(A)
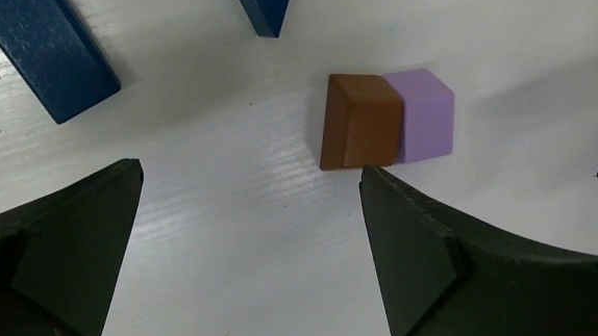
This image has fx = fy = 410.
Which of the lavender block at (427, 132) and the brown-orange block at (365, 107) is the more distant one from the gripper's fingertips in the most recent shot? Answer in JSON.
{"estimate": "lavender block"}
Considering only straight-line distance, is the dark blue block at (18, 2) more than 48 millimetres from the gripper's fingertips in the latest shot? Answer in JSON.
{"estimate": true}
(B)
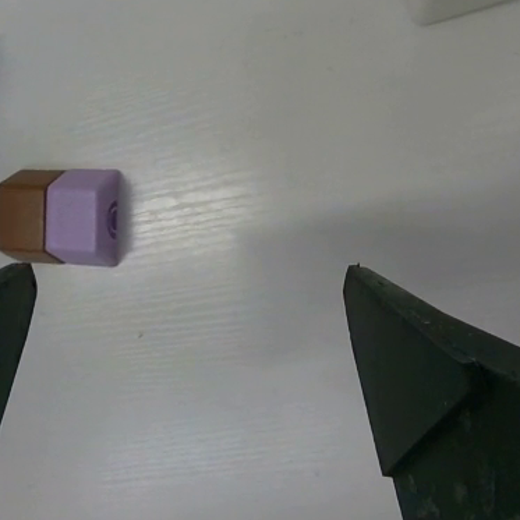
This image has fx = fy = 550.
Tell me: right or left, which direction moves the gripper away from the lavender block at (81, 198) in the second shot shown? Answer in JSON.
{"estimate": "right"}
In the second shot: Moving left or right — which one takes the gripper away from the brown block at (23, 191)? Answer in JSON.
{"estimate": "right"}
